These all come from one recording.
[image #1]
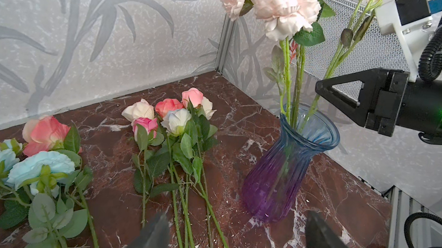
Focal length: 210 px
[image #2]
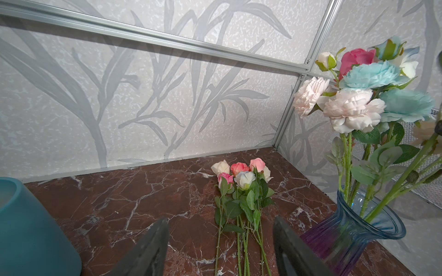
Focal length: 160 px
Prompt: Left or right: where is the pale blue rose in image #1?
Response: Left.

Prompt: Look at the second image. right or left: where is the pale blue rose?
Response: Right.

